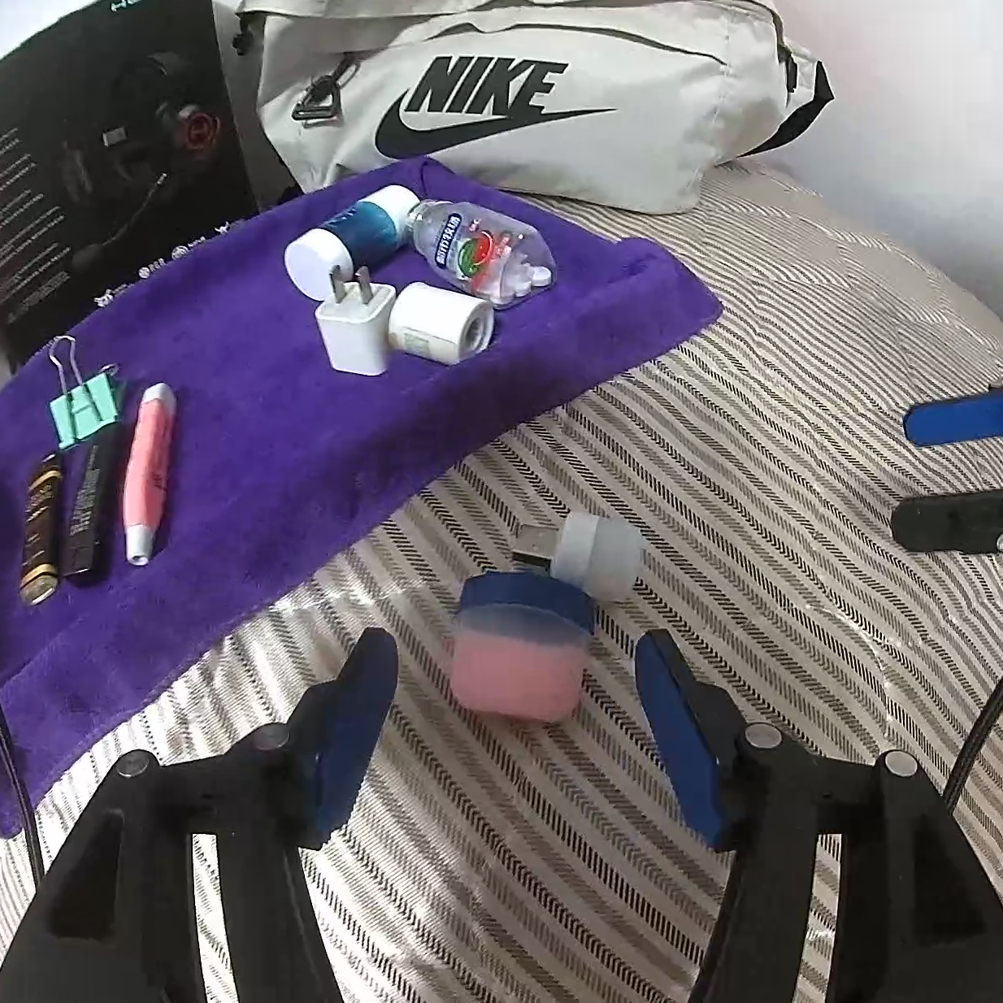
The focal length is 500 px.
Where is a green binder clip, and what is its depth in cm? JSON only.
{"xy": [93, 402], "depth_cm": 17.5}
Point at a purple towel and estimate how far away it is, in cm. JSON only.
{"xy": [241, 373], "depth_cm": 19.7}
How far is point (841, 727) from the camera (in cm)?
11.8
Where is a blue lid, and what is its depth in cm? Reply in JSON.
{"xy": [517, 586], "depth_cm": 12.5}
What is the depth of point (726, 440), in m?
0.18
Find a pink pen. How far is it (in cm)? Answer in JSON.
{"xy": [151, 443], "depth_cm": 15.8}
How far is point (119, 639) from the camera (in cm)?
10.6
